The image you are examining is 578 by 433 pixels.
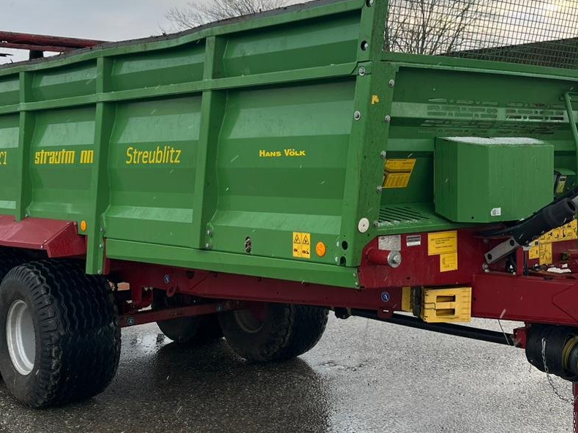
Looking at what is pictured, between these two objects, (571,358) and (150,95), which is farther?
(150,95)

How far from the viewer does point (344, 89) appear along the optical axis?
12.0 ft

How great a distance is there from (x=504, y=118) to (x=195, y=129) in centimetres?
160

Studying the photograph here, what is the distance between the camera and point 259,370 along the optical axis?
662cm

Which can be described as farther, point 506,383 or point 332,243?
point 506,383

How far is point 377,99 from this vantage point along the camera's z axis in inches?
137

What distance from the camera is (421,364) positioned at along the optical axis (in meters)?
6.73

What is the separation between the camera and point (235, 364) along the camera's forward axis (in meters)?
6.83

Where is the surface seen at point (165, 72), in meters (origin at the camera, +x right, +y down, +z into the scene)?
(-0.68, -0.81, 4.83)

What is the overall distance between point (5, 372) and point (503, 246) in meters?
3.69

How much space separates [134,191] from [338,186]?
1.78 meters

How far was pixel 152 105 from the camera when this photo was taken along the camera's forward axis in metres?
4.95

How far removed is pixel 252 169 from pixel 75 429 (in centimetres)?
221

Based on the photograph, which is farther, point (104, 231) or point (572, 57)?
point (104, 231)

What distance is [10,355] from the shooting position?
5997 millimetres

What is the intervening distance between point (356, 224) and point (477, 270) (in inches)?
31.1

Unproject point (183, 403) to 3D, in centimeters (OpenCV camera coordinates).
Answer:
(-69, 123, 588)

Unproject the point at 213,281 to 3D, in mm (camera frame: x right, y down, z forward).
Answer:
(-420, 364, 4936)

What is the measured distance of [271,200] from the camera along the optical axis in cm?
408

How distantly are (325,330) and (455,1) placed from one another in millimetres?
4691

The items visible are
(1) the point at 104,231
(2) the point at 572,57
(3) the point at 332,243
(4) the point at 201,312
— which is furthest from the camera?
(4) the point at 201,312

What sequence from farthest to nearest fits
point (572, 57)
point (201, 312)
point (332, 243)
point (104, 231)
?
point (201, 312), point (104, 231), point (572, 57), point (332, 243)

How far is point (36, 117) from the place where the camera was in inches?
238
